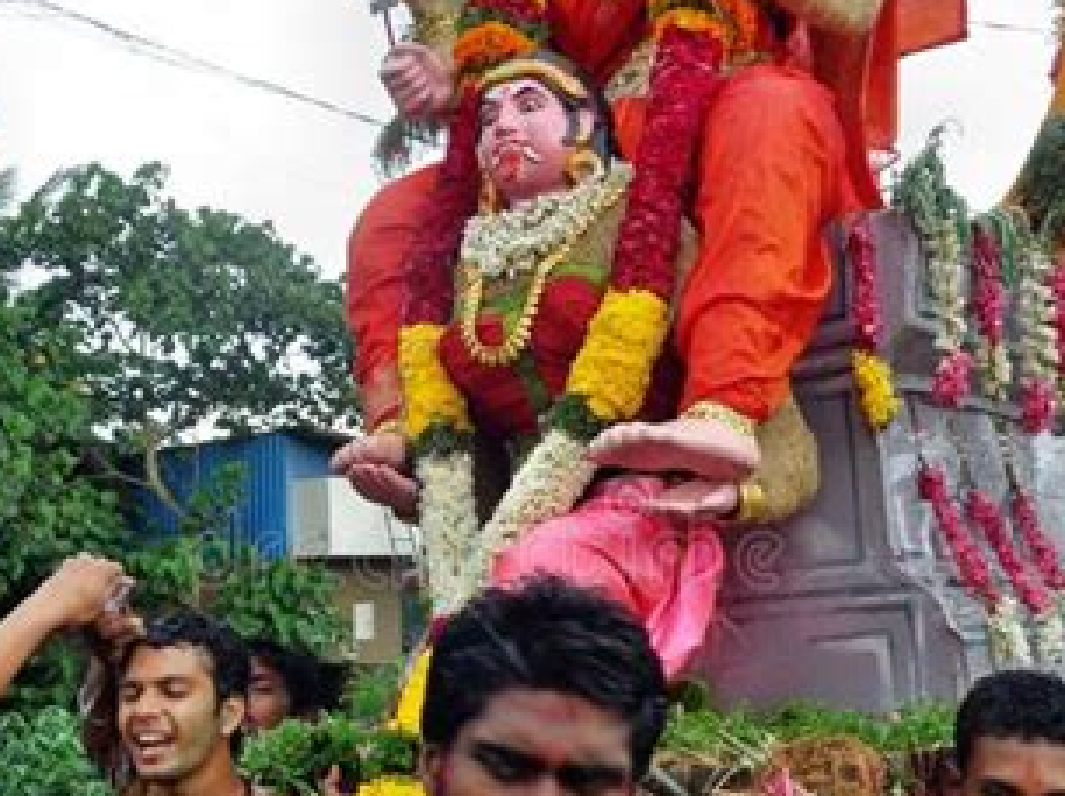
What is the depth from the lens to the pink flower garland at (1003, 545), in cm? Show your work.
Edges: (968, 491), (1046, 615)
True size across the view ≈ 39.6 cm
Size in the image = √((1046 − 968)² + (615 − 491)²) = 146 px
Focal length ≈ 1640 px
Depth = focal length × true size / size in the image = 1640 × 39.6 / 146 = 444.8 cm
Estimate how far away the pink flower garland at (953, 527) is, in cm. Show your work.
Edges: (921, 463), (991, 609)
True size across the view ≈ 41.6 cm
Size in the image = √((991 − 921)² + (609 − 463)²) = 162 px
Depth = focal length × true size / size in the image = 1640 × 41.6 / 162 = 421.1 cm
